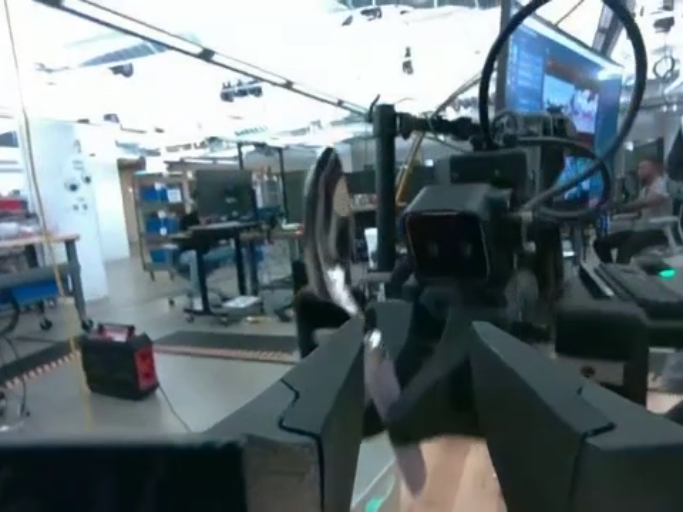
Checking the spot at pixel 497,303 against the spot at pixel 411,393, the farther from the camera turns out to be the spot at pixel 497,303.
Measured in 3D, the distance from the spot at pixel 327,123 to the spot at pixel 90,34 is 2.47 m.
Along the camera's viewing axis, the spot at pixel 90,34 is 4.72 m out.
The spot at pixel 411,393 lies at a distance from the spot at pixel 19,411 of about 3.38 m.
